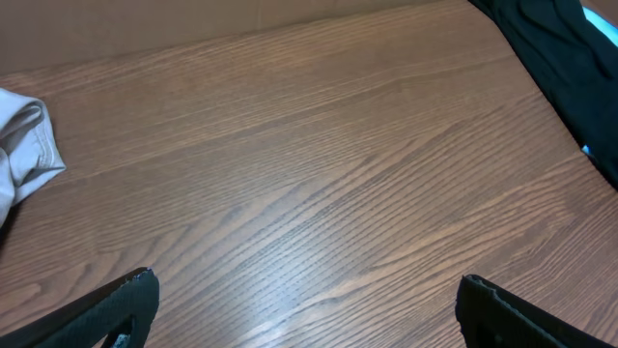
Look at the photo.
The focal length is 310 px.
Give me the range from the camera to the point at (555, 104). About 0.531 m.
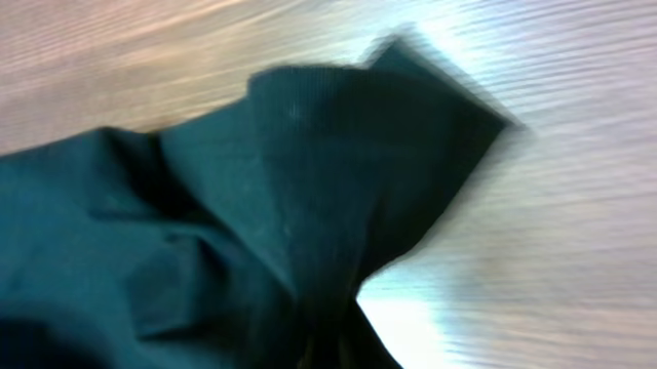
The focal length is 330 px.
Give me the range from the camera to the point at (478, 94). About 0.188 m.
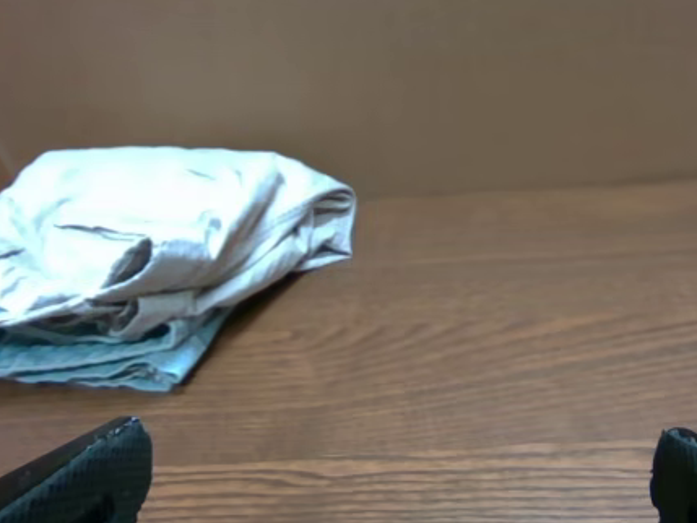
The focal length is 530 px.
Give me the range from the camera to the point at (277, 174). About 0.474 m.
